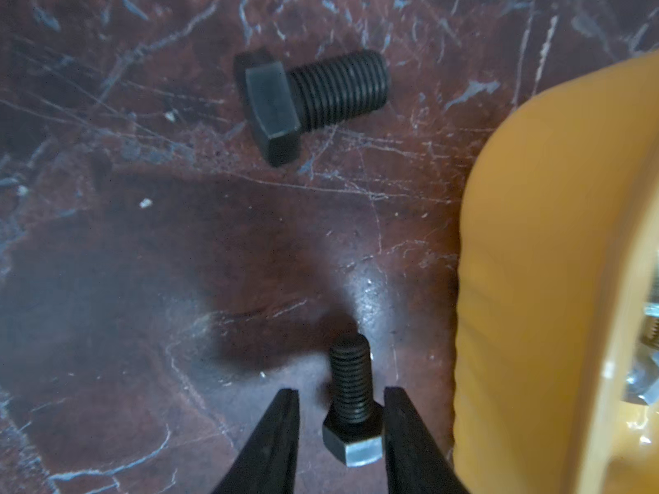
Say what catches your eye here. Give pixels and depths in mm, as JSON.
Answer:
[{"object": "marble tabletop", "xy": [119, 278], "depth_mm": 92}]

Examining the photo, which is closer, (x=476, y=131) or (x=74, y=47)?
(x=74, y=47)

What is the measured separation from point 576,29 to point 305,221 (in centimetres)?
11.8

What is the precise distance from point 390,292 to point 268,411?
5.8 centimetres

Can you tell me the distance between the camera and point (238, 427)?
115 millimetres

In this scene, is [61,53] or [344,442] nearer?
[61,53]

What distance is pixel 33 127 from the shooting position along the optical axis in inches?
3.08

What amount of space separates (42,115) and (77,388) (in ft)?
0.27

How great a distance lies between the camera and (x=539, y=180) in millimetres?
62

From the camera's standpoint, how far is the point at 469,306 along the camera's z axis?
0.10m

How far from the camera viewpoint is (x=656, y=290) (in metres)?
0.12

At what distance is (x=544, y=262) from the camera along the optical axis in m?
0.06

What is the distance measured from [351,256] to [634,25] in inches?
5.36

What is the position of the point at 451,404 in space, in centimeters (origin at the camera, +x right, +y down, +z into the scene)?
(6.0, 7.2, 13.3)

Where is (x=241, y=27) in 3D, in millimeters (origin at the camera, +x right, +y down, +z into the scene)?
(-25, -59, 80)

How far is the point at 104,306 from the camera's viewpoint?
9.4cm

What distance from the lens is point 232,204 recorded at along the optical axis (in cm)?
9.2
